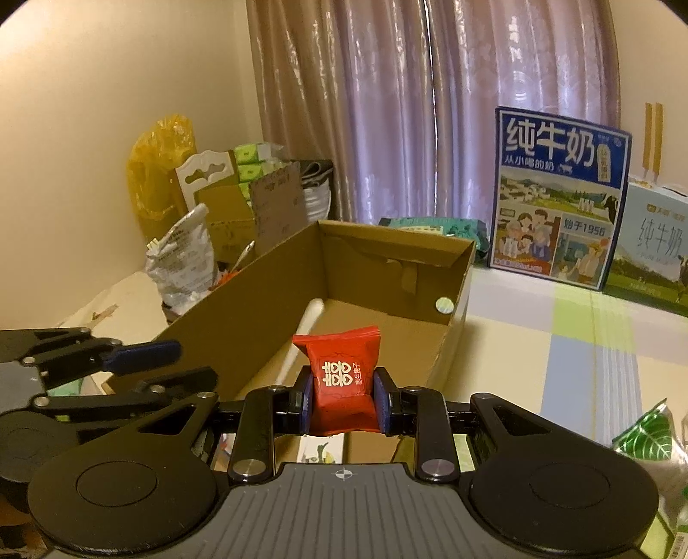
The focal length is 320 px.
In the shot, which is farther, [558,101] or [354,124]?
[354,124]

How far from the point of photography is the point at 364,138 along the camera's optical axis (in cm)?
143.4

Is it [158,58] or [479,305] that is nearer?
[479,305]

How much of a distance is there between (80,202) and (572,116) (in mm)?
2097

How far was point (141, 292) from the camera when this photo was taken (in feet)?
3.827

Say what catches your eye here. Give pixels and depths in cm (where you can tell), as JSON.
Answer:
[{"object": "red candy packet", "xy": [342, 374], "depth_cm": 13.7}, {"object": "box", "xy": [241, 327], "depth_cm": 33.0}, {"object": "spoon", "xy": [311, 315]}, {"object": "green leaf-print packet", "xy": [645, 438]}]

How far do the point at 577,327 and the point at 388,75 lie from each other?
1351 mm

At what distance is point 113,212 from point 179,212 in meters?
0.351

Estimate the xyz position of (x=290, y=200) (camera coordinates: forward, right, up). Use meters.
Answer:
(1.264, -0.217, 0.388)

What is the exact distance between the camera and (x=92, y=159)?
38.11 inches

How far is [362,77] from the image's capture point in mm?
1253

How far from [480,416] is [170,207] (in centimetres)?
143.7

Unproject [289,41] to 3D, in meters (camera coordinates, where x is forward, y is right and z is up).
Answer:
(1.294, -0.289, 1.351)

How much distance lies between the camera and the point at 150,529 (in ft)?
0.104

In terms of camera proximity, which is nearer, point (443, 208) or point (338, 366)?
point (338, 366)

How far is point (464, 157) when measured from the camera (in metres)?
1.259

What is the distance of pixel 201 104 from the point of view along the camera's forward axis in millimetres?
1364

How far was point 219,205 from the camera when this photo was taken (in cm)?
104.9
